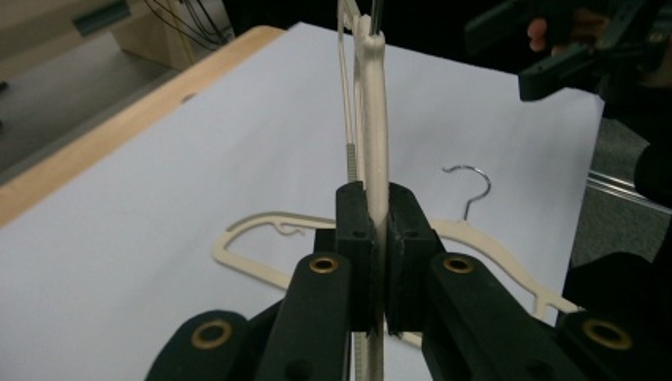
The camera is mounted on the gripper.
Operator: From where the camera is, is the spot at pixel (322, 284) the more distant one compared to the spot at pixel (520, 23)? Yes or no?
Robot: No.
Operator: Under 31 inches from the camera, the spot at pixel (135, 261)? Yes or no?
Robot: Yes.
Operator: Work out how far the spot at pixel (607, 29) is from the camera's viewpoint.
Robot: ~8.6 inches.
